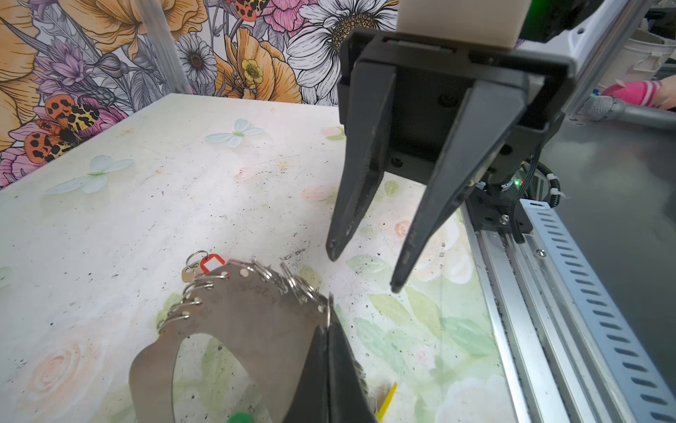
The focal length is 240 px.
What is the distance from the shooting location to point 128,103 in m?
0.59

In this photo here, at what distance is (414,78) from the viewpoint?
0.10 metres

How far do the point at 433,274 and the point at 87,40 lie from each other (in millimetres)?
773

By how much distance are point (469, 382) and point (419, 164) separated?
187 millimetres

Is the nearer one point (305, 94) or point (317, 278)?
point (317, 278)

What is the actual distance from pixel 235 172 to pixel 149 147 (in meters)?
0.21

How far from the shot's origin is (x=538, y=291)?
10.11 inches

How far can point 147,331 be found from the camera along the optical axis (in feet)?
0.75

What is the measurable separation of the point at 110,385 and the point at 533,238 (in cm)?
46.9

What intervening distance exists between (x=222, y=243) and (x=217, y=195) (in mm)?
94

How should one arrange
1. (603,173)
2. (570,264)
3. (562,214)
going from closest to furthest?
(570,264)
(562,214)
(603,173)

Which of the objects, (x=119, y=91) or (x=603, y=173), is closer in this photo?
(x=603, y=173)

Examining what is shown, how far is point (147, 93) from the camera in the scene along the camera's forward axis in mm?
644

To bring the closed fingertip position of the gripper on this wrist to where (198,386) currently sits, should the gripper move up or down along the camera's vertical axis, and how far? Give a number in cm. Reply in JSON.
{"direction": "down", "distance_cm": 9.2}

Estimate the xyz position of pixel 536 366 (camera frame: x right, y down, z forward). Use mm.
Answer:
(183, 135, 210)

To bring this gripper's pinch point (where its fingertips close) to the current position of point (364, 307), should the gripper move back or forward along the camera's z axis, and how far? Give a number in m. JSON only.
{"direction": "forward", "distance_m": 0.149}

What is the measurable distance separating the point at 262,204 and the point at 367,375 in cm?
23.9

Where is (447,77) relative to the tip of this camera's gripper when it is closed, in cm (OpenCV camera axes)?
(4.9, -9.9, 0.3)

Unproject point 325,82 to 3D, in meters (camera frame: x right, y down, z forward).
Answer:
(-0.011, -0.305, 0.641)

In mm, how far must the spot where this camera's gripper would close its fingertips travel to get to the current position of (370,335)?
152

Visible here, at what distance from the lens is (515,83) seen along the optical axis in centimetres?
9.1

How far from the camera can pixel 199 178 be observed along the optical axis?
39.3cm

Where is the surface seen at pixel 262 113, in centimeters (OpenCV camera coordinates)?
(-15.7, -19.8, 56.1)

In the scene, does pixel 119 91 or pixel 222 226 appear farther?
pixel 119 91

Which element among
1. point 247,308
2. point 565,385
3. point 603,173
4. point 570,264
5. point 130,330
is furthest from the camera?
point 603,173

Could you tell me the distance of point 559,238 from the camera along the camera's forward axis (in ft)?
0.99

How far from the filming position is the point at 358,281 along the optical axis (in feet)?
0.86
